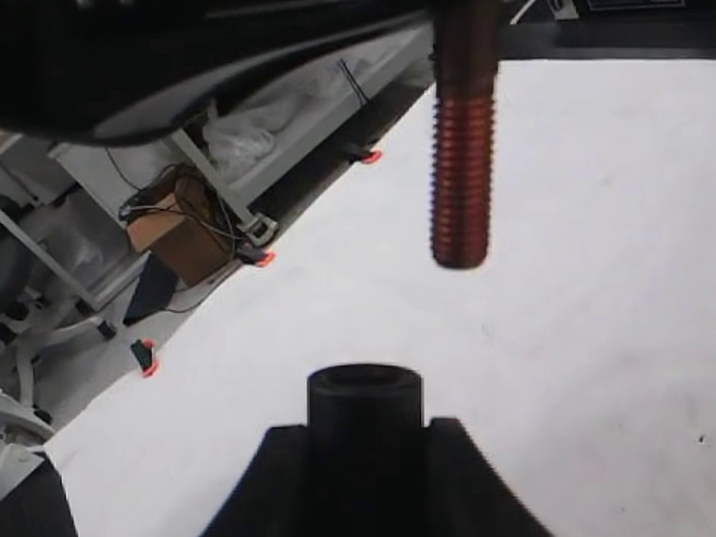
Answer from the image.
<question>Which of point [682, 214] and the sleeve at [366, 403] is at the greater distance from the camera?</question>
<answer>point [682, 214]</answer>
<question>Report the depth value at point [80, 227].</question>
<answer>3.127 metres</answer>
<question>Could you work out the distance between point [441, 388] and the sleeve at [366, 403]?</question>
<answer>0.395 metres</answer>
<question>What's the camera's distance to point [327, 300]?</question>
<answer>0.647 metres</answer>
